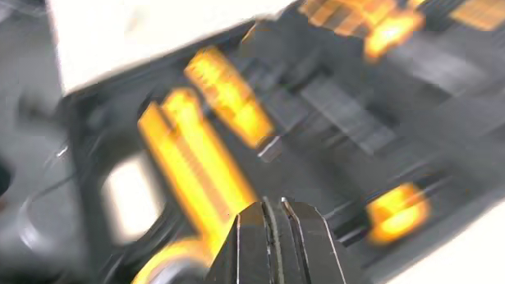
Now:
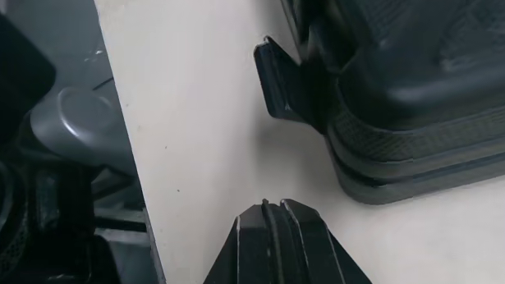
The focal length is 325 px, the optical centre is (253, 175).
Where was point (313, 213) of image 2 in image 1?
on the gripper
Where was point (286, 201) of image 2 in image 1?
on the gripper
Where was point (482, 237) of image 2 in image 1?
out of view
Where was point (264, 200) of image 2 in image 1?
on the gripper
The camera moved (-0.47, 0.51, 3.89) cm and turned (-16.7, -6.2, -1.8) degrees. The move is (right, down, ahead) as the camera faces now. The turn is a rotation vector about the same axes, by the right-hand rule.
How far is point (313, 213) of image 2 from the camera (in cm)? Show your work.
Same point in image 1: it moves with the camera, so can't triangulate
Estimated depth ≈ 8.0 cm
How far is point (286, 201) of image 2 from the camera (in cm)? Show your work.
Same point in image 1: it moves with the camera, so can't triangulate
Estimated depth ≈ 8.5 cm
